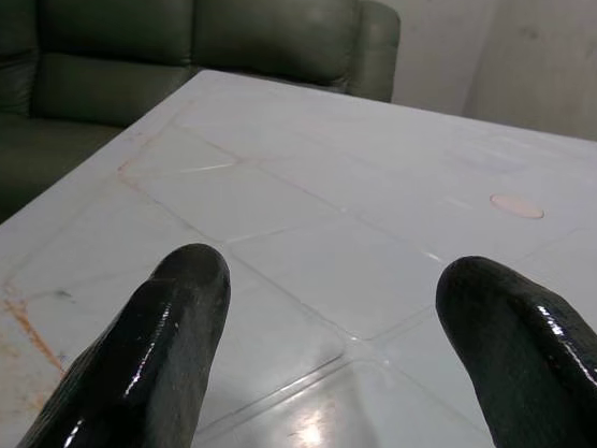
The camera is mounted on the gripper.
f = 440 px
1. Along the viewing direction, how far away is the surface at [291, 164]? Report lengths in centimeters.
approximately 44.4 cm
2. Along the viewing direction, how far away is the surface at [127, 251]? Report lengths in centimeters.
approximately 26.9 cm
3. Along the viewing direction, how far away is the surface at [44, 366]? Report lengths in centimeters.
approximately 18.7 cm
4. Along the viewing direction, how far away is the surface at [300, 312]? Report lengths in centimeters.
approximately 24.3 cm
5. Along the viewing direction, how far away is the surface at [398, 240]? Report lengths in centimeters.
approximately 33.6 cm
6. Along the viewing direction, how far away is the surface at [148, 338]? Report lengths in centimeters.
approximately 6.4 cm
